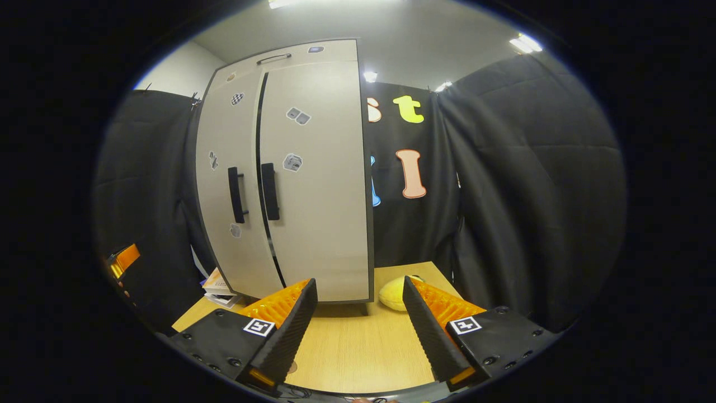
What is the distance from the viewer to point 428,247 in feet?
3.329

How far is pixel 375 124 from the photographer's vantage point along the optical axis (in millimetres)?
920

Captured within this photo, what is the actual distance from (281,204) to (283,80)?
319 millimetres

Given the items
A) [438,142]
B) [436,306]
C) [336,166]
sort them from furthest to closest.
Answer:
[438,142], [336,166], [436,306]

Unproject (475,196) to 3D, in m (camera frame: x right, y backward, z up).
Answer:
(0.625, -0.814, 0.058)

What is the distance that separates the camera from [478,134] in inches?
29.09

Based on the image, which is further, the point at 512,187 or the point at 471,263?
the point at 471,263

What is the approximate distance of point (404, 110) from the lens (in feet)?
3.172

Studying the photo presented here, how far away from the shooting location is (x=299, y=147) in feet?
1.097

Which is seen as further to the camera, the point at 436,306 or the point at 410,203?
the point at 410,203

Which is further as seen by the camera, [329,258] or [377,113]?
[377,113]

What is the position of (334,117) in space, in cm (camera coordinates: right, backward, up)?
(-5.4, -34.0, 21.4)

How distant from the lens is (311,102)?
31.4 centimetres

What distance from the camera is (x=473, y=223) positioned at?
850 mm

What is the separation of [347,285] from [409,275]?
48.4 cm

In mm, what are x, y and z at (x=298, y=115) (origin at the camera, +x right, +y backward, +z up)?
(-125, -315, 213)

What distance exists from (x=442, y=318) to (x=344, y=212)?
34.0 centimetres

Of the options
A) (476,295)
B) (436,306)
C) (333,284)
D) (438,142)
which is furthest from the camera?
(438,142)

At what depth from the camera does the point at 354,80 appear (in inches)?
12.89

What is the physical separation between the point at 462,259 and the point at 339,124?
1.024 m

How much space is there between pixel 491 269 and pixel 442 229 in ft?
1.398

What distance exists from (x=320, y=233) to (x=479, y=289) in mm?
921

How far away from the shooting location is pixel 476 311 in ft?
0.245
